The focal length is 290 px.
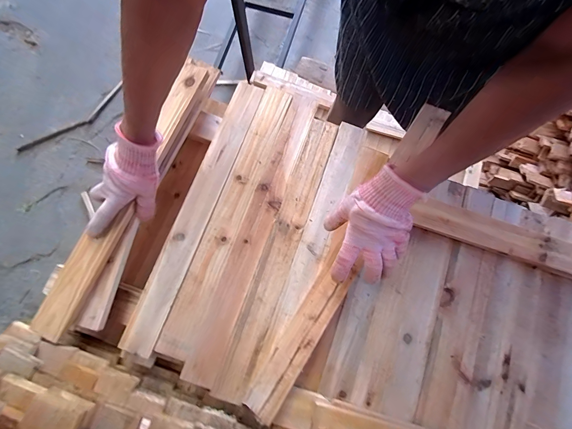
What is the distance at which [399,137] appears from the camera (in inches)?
45.71

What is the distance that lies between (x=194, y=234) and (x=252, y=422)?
1.036ft

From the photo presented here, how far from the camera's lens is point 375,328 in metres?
0.472

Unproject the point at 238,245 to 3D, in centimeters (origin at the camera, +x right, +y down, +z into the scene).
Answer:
(-8.0, 5.3, 48.9)

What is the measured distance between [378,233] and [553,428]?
41.2cm

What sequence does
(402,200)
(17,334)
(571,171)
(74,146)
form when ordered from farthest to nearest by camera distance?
1. (74,146)
2. (571,171)
3. (17,334)
4. (402,200)

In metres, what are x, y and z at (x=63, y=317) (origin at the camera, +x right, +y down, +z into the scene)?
(-0.334, 0.154, 0.433)

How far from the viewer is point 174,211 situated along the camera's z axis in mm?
553

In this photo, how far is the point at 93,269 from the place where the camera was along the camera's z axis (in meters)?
0.453

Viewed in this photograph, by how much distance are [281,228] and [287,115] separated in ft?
0.704

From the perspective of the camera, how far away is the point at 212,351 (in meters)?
0.452

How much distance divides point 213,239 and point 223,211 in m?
0.050

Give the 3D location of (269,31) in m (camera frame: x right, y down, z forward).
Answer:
(-0.111, -1.264, 1.993)

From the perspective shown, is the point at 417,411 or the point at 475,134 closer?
the point at 475,134

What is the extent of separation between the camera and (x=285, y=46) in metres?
1.832

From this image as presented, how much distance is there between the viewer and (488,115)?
1.044 ft

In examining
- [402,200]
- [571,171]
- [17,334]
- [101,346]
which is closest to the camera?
[402,200]

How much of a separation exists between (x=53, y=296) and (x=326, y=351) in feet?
1.415

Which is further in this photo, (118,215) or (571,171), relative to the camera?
(571,171)

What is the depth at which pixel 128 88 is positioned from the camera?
357mm

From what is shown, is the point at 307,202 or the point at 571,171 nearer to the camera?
the point at 307,202

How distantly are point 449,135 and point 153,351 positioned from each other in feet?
1.688

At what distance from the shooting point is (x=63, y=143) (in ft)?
5.889
